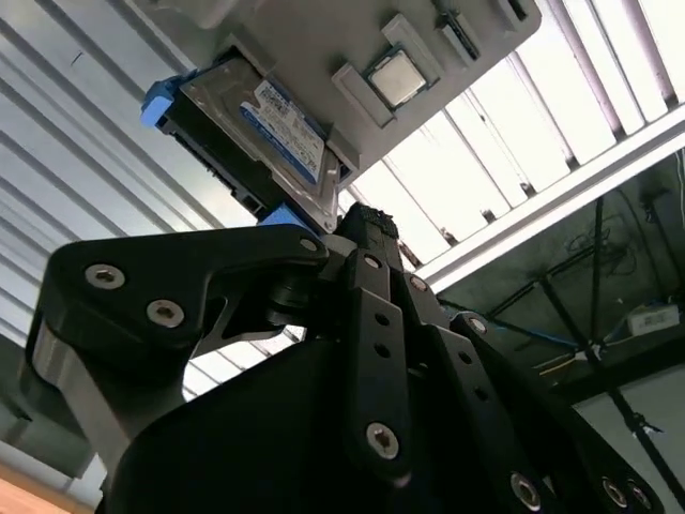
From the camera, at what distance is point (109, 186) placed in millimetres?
379

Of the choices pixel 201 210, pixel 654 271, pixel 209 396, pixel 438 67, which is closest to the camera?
pixel 209 396

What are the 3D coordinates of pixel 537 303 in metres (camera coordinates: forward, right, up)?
(1.438, 0.671, -0.165)

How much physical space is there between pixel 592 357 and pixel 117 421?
4.265 ft

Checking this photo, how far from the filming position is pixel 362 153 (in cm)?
34.7

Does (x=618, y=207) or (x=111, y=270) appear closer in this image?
(x=111, y=270)

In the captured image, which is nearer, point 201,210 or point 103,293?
point 103,293

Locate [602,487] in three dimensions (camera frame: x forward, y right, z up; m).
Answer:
(0.076, 0.048, -0.042)

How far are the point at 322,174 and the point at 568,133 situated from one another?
21.7 cm

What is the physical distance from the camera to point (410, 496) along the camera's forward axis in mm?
63

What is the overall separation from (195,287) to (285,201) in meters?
0.133

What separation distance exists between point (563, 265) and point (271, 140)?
136.3cm

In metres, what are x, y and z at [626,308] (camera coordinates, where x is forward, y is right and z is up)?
(1.468, 0.999, -0.188)

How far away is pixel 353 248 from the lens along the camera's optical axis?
0.136 meters

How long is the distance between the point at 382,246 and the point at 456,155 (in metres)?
0.242

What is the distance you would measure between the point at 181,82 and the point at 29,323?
0.416 meters

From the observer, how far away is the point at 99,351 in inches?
2.72

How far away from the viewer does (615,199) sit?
4.135ft

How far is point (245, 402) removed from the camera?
0.068 metres

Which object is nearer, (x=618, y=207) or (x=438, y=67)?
(x=438, y=67)

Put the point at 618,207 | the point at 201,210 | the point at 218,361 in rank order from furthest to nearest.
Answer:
the point at 618,207 > the point at 218,361 > the point at 201,210

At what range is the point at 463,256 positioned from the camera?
408 millimetres

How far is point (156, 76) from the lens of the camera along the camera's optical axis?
0.328 metres
